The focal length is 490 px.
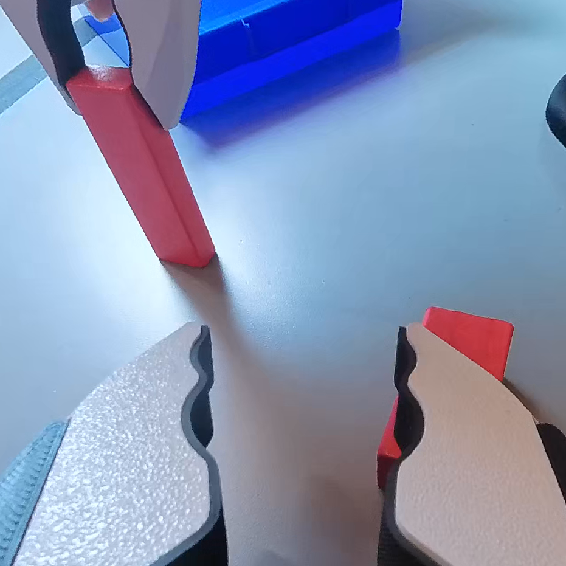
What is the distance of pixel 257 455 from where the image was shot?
17.6 centimetres

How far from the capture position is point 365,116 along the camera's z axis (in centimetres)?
33.0

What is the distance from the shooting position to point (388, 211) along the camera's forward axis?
26.2 centimetres

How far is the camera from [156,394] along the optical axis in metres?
0.10

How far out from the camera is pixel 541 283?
21.0cm

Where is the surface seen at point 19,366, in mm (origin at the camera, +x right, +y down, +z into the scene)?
(-122, 42, 230)

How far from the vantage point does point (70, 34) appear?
8.05 inches

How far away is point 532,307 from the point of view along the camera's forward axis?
20.2 cm

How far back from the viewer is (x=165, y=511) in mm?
70

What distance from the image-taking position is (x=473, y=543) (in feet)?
0.21
